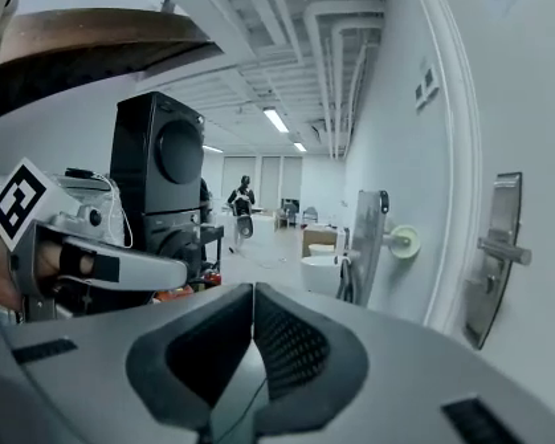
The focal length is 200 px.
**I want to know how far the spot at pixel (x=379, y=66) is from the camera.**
The camera is 116.6 centimetres from the spot at pixel (x=379, y=66).

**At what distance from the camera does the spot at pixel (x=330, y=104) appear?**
The camera is 232.2 centimetres from the spot at pixel (x=330, y=104).

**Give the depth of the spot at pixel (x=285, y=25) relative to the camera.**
98.7 centimetres.

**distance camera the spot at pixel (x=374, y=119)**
156.2 centimetres from the camera.

